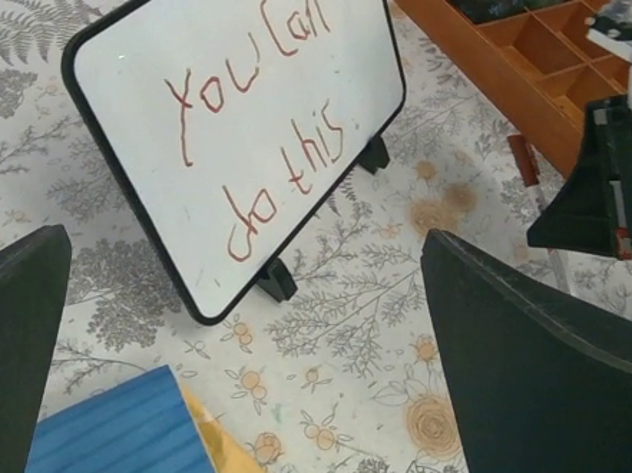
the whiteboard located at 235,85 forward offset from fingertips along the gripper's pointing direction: 21.4 cm
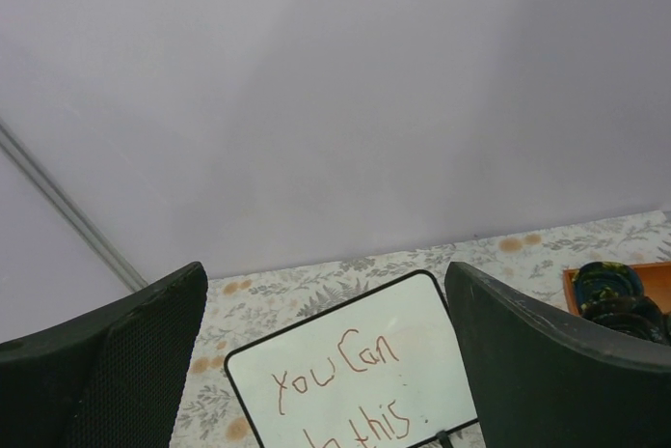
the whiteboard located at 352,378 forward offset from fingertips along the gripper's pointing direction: 10.7 cm
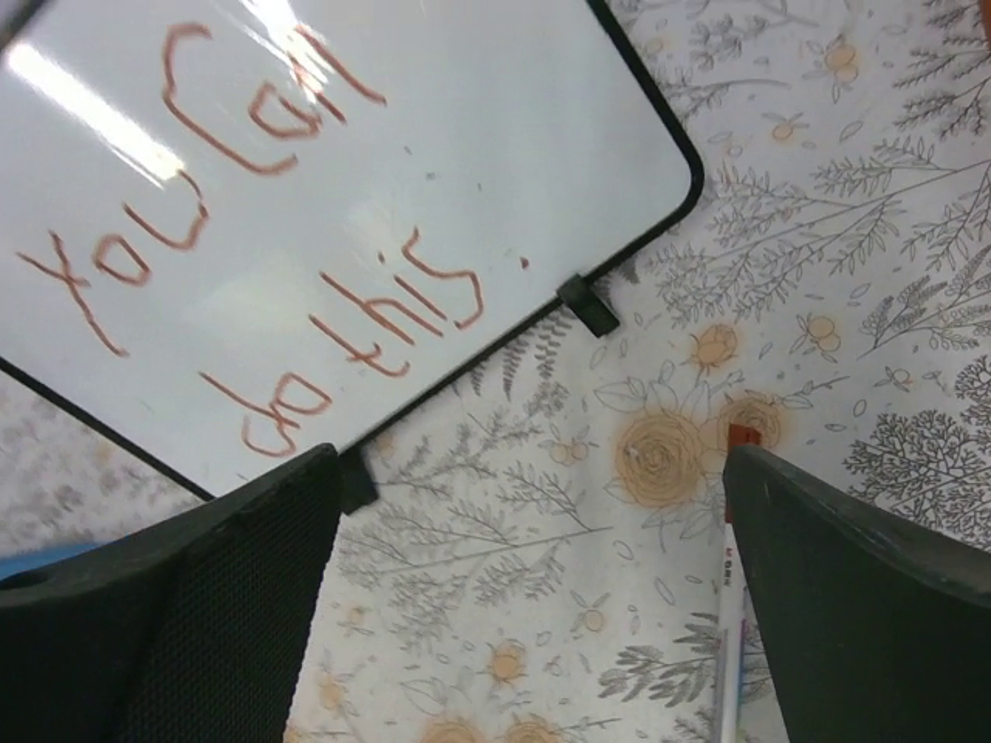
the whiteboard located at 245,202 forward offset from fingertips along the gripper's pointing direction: 14.5 cm
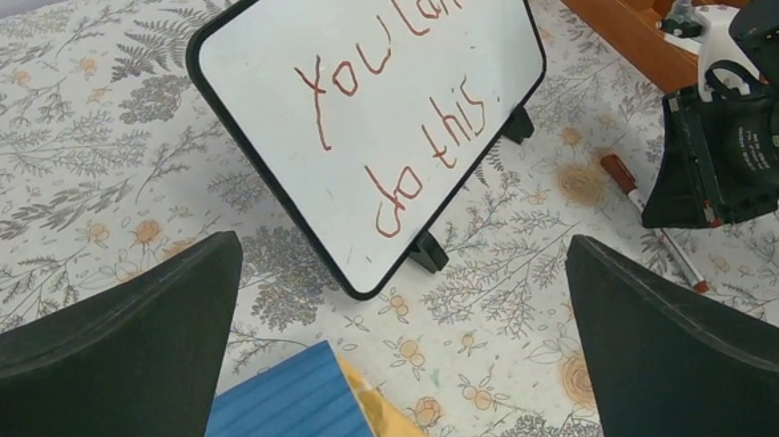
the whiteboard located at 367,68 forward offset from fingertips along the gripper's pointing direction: 21.7 cm
